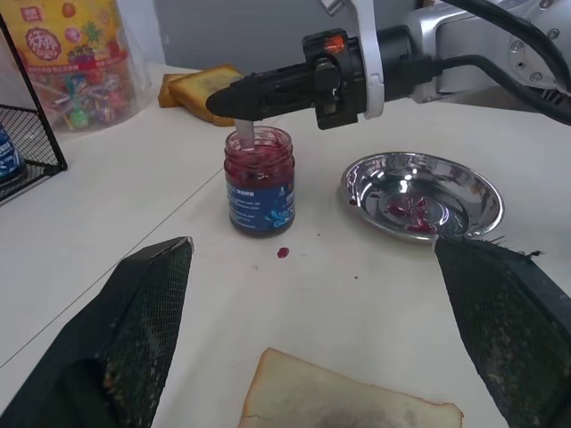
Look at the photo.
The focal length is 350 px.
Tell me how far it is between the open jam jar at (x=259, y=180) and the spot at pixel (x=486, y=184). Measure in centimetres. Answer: Roughly 21.2 cm in a straight line.
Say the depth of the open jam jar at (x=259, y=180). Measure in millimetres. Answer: Maybe 268 mm.
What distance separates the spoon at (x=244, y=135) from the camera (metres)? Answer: I'd say 0.267 m.
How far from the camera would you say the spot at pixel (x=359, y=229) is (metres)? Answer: It's 0.313 m away.
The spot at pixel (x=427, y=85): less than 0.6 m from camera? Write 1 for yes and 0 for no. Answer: 1
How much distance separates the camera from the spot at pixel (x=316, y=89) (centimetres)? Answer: The spot at pixel (x=316, y=89) sits about 21.7 cm away.
